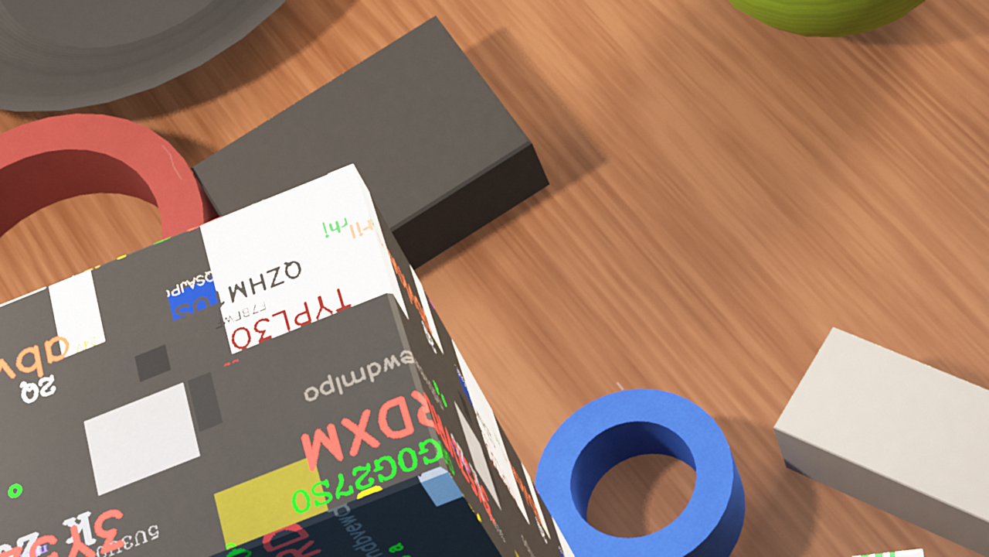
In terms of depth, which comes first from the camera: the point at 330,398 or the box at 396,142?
the point at 330,398
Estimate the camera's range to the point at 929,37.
59.4 cm
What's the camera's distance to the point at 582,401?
56.3 cm
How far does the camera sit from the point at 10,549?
31.0 cm
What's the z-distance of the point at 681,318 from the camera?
56.8 cm
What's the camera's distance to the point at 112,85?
63.8 cm
